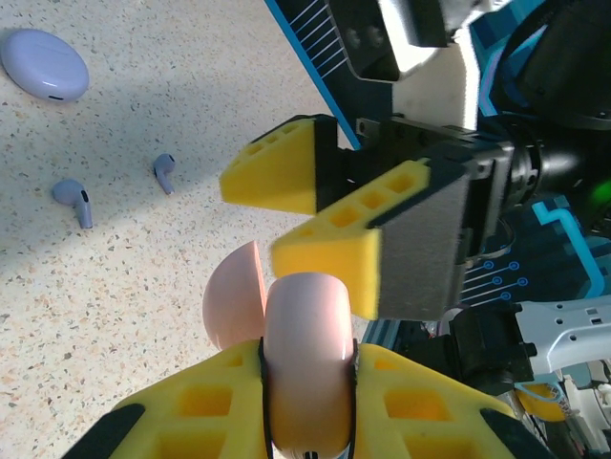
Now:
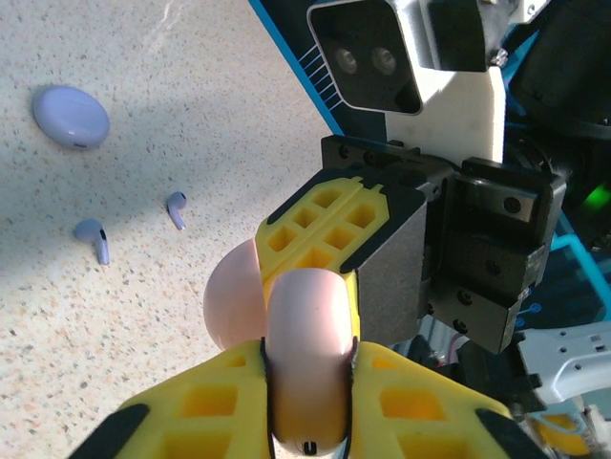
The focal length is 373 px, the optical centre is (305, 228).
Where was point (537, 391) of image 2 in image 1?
[530, 360]
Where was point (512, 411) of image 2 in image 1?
[503, 381]
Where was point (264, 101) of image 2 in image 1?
[255, 64]
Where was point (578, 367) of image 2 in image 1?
[573, 338]
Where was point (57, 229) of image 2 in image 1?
[33, 188]
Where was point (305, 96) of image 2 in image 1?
[297, 61]
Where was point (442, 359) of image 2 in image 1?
[432, 331]
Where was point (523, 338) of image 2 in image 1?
[520, 309]
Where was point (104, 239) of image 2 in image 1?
[86, 201]
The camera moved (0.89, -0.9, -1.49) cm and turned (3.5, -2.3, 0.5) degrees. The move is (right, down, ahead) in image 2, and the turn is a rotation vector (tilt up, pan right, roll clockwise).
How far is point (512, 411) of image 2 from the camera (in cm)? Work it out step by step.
In image 1: (503, 381)
Lens distortion: small
With the camera's turn undone = (503, 381) rotated by (-3.5, 2.3, -0.5) degrees = (530, 410)
Shift in x = 530 - 512 = 18 px
Pixels from centre = 530 - 305 = 225 px
Depth = (focal length × move right - pixels from centre × move ahead) / shift = (373 × 0.89 - 225 × (-1.49)) / 18 = (331.97 - (-335.25)) / 18 = 667.22 / 18 = 37.1 cm
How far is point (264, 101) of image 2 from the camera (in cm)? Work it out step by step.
In image 1: (255, 64)
Lens distortion: small
With the camera's turn undone = (255, 64) rotated by (-3.5, 2.3, -0.5) degrees = (270, 92)
Shift in y = 92 - 101 = -9 px, too small to triangulate
Estimated depth ≈ 53.0 cm
